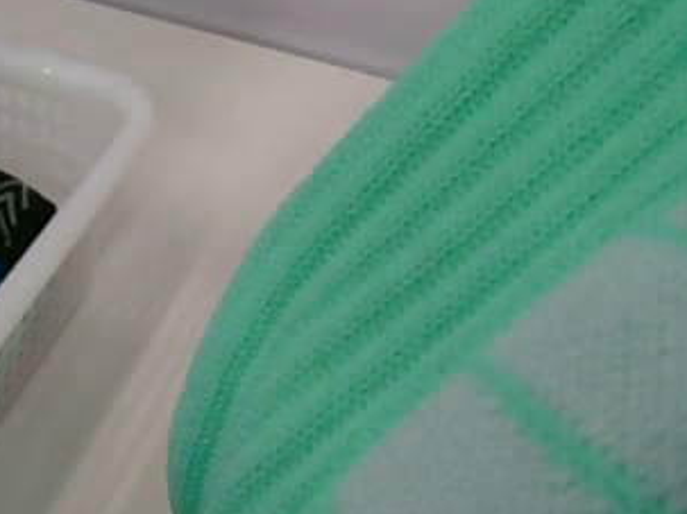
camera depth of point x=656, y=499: 2 in
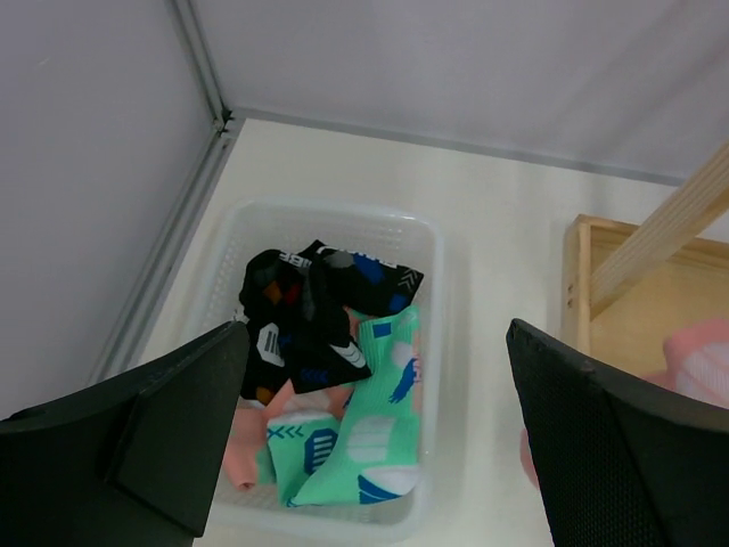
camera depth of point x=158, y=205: 26 in
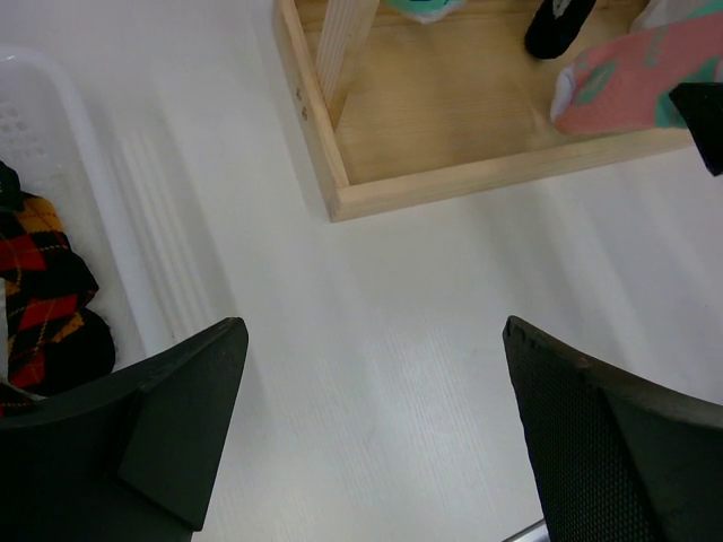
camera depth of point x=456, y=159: 19 in
